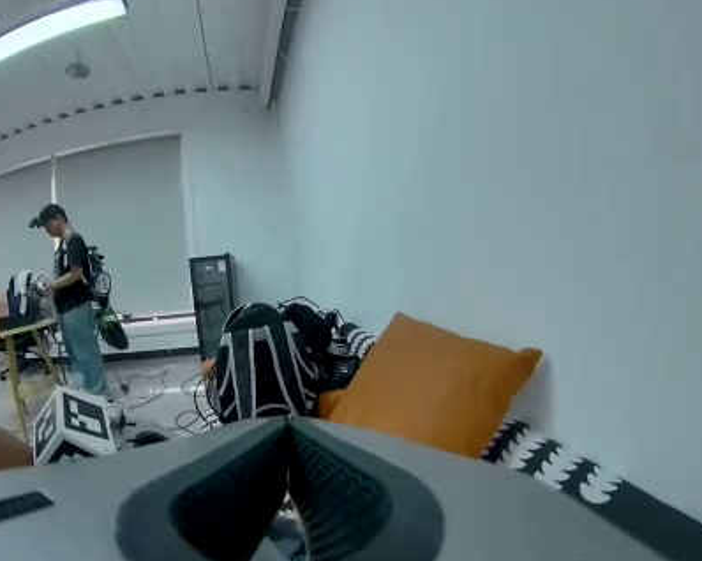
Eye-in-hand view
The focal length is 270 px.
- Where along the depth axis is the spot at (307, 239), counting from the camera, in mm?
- 1819 mm
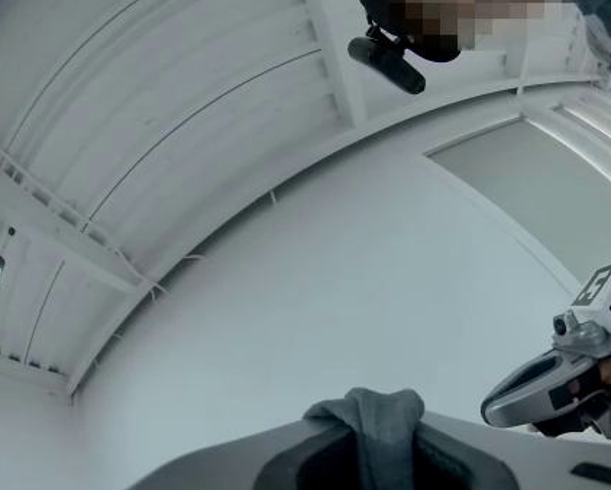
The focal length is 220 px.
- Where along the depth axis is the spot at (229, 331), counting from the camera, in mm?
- 1057 mm
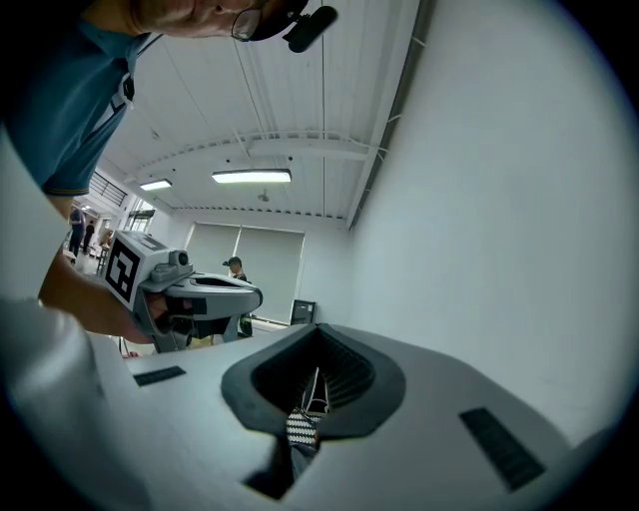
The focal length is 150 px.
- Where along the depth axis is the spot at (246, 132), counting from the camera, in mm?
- 1336 mm
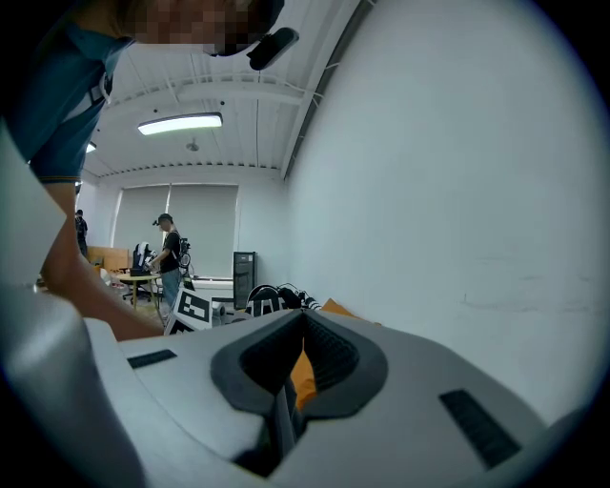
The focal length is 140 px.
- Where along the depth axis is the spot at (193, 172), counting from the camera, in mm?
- 2328 mm
